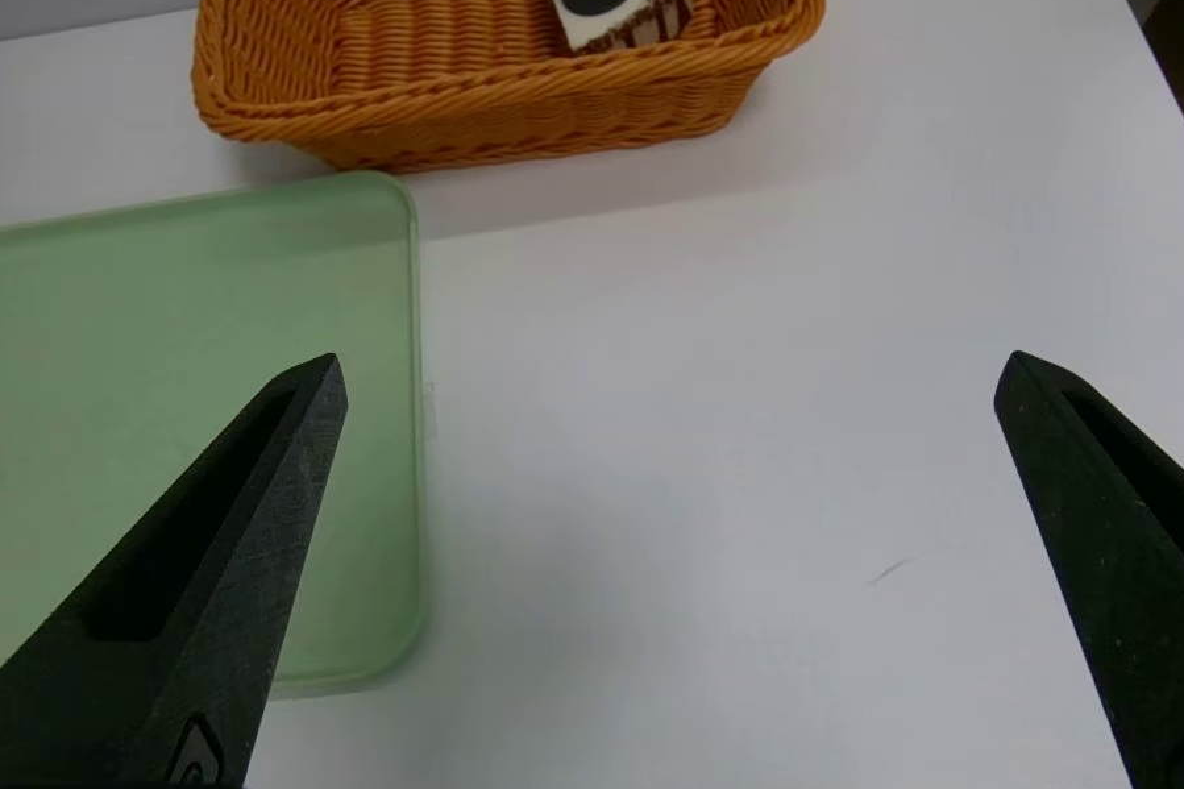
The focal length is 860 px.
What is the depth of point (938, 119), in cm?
45.7
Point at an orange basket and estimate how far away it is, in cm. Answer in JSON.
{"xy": [385, 58], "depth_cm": 50.0}
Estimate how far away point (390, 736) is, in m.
0.357
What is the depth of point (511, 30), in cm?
49.8
